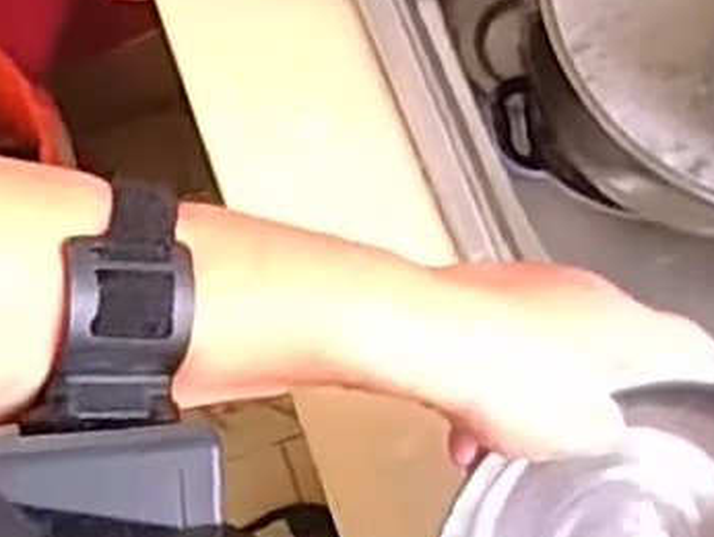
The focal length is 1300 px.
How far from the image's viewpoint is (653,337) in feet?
1.504

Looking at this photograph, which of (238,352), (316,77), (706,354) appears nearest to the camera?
(238,352)

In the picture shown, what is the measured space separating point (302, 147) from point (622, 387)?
25.6cm

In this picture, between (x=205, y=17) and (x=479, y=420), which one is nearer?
(x=479, y=420)

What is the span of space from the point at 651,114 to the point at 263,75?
0.216 metres

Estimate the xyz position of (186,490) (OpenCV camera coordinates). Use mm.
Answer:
(-48, 63, 375)

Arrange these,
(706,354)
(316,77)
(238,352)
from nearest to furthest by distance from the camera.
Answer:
(238,352) → (706,354) → (316,77)

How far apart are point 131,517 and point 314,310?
0.080 metres

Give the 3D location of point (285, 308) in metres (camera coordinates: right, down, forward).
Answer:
(-0.021, 0.012, 0.394)

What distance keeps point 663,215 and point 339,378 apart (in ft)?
1.319

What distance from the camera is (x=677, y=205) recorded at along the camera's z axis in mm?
747

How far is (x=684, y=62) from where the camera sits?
729 mm

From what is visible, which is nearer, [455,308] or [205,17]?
[455,308]

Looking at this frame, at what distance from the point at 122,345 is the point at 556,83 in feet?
1.434

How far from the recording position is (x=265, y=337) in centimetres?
39.2

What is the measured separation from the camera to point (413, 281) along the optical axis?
416 millimetres

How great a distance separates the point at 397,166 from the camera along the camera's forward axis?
651 millimetres

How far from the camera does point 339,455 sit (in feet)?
1.895

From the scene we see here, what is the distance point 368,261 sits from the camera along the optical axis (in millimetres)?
412

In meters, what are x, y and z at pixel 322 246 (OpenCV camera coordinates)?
(-0.010, -0.007, 0.406)

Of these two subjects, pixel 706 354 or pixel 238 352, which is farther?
pixel 706 354

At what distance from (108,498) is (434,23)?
38.7cm

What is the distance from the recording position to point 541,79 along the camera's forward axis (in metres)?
0.751
